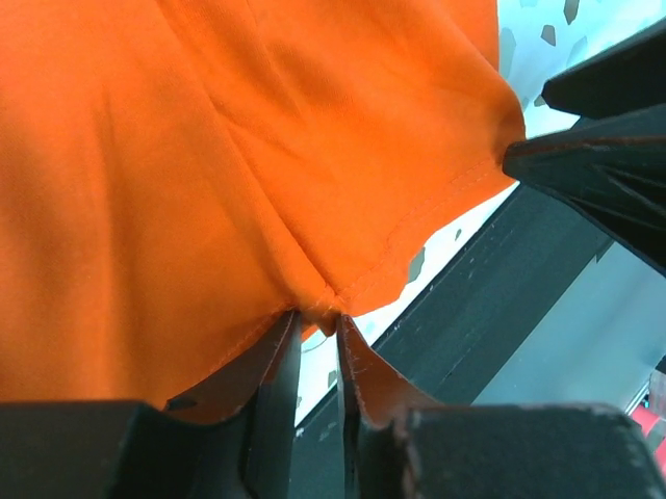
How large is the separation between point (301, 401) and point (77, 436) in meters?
0.154

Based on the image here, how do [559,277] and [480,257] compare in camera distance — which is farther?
[559,277]

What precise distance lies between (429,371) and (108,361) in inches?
6.38

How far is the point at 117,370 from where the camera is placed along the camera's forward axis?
113 mm

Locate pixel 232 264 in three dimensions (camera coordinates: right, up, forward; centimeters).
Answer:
(-3.3, -0.4, 12.4)

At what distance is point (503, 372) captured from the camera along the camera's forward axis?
0.900 ft

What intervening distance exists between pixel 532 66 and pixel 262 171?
0.459 feet

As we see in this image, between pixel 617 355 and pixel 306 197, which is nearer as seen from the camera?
pixel 306 197

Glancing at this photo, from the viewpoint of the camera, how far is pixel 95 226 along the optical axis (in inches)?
3.85

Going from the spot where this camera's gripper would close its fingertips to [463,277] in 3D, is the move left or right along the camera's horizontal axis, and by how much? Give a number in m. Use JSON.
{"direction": "right", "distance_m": 0.072}

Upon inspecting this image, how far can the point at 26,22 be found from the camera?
8.0 cm

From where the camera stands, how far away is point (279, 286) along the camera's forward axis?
0.134m

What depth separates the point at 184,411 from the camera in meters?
0.065

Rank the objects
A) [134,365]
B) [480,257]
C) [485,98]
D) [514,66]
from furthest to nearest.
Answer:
[480,257], [514,66], [485,98], [134,365]

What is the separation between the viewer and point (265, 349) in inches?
4.05

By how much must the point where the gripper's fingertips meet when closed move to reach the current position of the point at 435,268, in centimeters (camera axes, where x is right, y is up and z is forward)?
(5.4, 1.7, 4.7)

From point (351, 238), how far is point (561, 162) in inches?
3.01

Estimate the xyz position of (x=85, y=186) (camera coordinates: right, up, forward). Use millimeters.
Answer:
(-60, 16, 94)

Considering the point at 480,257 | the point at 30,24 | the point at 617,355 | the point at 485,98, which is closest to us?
the point at 30,24

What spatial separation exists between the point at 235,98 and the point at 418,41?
6.3cm

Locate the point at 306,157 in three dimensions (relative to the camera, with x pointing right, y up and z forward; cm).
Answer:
(-1.0, 2.9, 12.2)

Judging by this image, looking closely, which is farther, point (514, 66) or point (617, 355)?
point (617, 355)

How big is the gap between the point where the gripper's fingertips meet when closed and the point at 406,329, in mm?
65

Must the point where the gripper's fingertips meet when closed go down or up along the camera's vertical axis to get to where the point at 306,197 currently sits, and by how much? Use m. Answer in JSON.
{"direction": "up", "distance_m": 0.042}

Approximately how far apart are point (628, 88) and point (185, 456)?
7.16 inches

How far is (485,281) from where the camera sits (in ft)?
0.725

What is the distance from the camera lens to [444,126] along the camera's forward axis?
0.485ft
